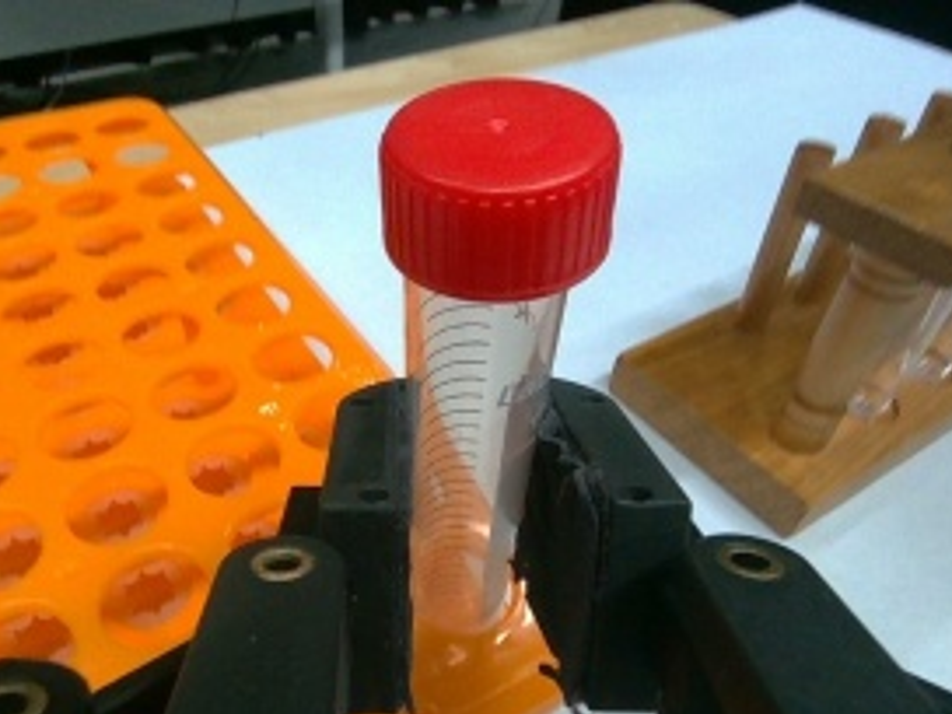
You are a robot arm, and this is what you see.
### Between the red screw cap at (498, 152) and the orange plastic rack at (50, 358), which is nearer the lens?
Between the orange plastic rack at (50, 358) and the red screw cap at (498, 152), the one more in the foreground is the red screw cap.

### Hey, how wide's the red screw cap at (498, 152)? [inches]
The real-world width of the red screw cap at (498, 152) is close to 0.8 in.

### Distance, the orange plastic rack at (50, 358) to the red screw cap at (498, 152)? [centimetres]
Between the orange plastic rack at (50, 358) and the red screw cap at (498, 152), the distance is 13.7 cm.

